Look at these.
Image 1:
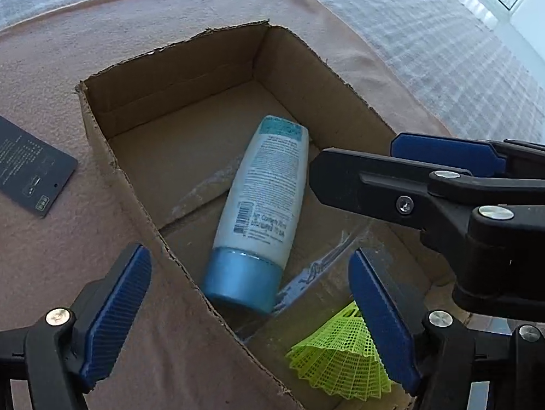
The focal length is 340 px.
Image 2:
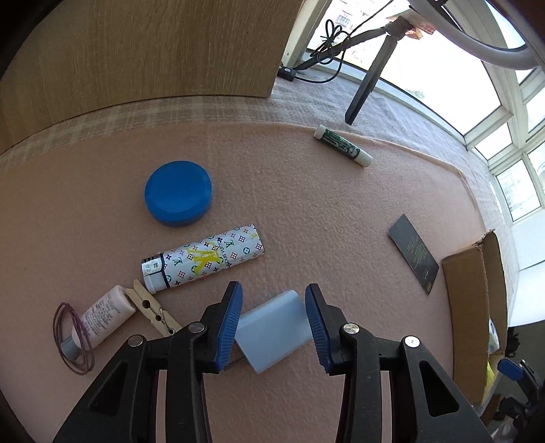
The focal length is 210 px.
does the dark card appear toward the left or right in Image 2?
Right
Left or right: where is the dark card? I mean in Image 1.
Left
